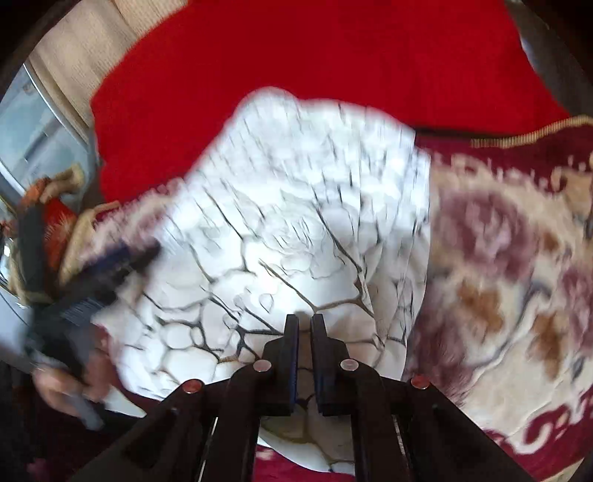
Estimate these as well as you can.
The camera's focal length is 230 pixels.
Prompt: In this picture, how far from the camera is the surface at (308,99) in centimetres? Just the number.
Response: 34.6

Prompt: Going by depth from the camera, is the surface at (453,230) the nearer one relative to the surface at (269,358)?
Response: No.

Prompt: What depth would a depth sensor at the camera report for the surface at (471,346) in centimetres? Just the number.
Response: 14.8

